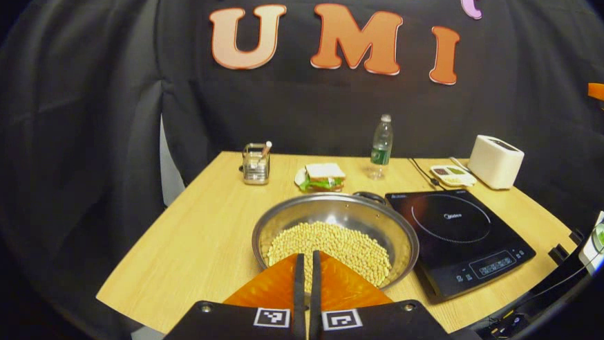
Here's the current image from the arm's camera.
Of the surface at (x=140, y=128) and the surface at (x=364, y=199), which is a longer way from the camera?
A: the surface at (x=364, y=199)
B: the surface at (x=140, y=128)

B

Of the surface at (x=259, y=115) and the surface at (x=227, y=190), which is a longer way from the camera?
A: the surface at (x=227, y=190)
B: the surface at (x=259, y=115)

B

Can you tell how far the surface at (x=160, y=3) is from the camera?
A: 19 cm
B: 11 cm
C: 31 cm
D: 52 cm

D

